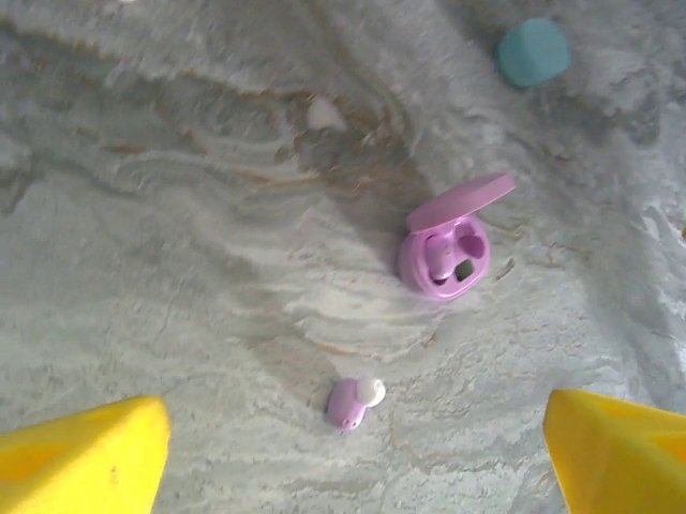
How far back from the lens is the open pink charging case near <445, 257> in cm? Return JSON.
Answer: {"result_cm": 20.6}
How far back from the lens is the shut cyan oval case near <533, 51> in cm? Return JSON.
Answer: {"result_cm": 28.2}
How far back from the lens is point <634, 371> in cm? Return JSON.
Answer: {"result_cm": 34.0}
How far back from the lens is point <109, 470> in cm? Return JSON.
Answer: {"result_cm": 7.3}
